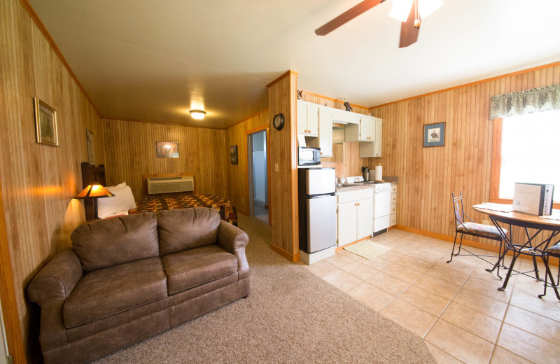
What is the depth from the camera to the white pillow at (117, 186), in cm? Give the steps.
Edges: (106, 188), (126, 182)
True size across the view ≈ 34.3 cm
Size in pixels = √((126 - 106)² + (188 - 182)²) = 21 px
Focal length ≈ 200 px
Depth = focal length × true size / size in pixels = 200 × 34.3 / 21 = 326.7 cm
